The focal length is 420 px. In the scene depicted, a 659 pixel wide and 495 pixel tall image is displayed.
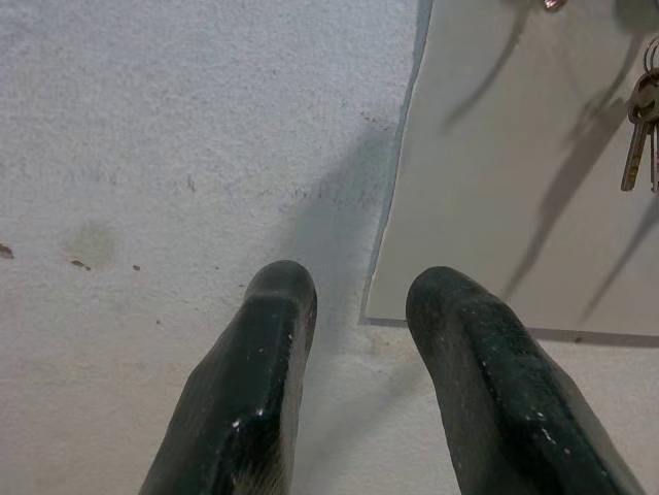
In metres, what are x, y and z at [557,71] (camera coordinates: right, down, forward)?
(0.095, -0.075, 0.179)

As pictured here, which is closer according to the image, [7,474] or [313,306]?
[313,306]

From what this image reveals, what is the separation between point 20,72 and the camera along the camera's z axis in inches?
6.47

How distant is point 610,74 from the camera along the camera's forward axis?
0.183 m

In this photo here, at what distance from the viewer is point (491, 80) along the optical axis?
18.0 centimetres

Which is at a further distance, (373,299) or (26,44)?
(373,299)

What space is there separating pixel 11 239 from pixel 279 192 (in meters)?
0.128

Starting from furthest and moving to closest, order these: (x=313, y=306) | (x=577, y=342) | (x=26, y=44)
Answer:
(x=577, y=342)
(x=26, y=44)
(x=313, y=306)

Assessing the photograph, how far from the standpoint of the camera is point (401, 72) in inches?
6.91

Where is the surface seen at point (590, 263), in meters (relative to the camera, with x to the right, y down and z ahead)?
(0.139, 0.009, 0.228)

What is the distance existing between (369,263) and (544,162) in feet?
0.316

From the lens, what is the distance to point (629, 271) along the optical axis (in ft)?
0.763

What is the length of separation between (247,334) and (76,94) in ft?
0.514

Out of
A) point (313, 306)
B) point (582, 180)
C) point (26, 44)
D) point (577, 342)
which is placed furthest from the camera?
point (577, 342)

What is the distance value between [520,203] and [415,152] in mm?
61

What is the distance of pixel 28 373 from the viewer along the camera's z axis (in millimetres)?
228

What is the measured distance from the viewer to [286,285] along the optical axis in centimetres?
8.2

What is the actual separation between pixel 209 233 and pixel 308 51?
9.4 centimetres

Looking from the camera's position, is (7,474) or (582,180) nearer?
(582,180)

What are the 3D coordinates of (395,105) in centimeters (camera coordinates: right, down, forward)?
(2.6, -6.1, 18.2)

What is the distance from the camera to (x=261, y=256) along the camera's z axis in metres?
0.210

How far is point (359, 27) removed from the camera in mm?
166

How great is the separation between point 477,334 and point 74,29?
181 mm
